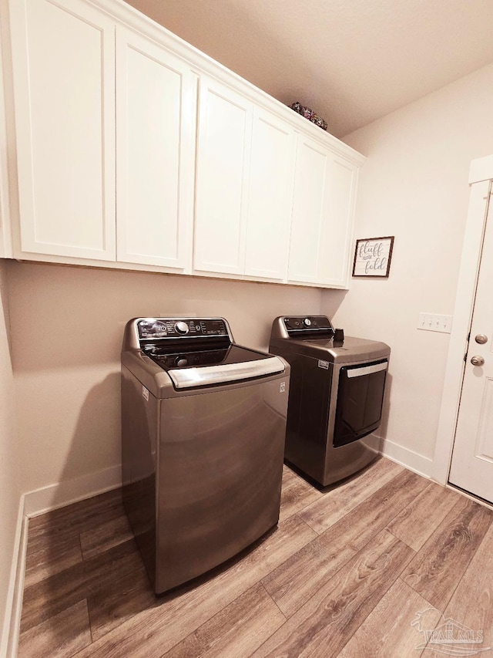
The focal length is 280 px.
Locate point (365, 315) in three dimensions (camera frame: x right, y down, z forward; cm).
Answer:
(98, -11, 227)

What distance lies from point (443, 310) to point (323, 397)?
102 cm

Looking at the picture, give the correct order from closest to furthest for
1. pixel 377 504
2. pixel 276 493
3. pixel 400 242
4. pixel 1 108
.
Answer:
pixel 1 108 → pixel 276 493 → pixel 377 504 → pixel 400 242

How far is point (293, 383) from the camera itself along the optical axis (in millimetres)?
1854

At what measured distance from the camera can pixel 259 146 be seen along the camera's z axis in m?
1.60

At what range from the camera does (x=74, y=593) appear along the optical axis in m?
1.07

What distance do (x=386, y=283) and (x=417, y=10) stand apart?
144cm

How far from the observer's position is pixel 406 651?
0.96 metres

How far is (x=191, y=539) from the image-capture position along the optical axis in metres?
1.08

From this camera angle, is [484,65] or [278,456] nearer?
[278,456]

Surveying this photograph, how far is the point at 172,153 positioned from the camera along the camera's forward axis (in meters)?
1.31

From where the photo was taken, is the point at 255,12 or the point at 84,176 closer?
the point at 84,176

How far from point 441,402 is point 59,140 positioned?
2488 mm

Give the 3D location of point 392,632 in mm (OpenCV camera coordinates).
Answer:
(534, 1110, 1010)

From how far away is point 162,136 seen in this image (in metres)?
1.27

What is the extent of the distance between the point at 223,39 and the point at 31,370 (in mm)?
2052

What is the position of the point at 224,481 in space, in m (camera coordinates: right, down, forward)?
(-0.09, 0.62, 1.12)

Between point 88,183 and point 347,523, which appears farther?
point 347,523

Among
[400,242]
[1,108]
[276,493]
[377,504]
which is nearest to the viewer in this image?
[1,108]

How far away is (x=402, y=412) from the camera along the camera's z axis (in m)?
2.06

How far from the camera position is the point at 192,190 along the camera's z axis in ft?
4.59

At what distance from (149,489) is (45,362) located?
2.78 feet

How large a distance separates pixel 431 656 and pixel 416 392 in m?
1.36
